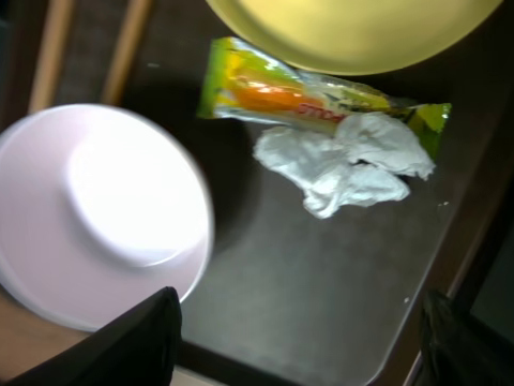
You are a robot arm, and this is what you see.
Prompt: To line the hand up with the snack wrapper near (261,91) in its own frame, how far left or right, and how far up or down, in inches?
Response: 0.8 in to the left; 1.6 in up.

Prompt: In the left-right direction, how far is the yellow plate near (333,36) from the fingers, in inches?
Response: 0.8 in to the right.

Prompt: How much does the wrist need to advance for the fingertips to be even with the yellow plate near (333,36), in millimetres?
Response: 136 mm.

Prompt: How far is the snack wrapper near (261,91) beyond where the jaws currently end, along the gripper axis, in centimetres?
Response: 12.4 cm.

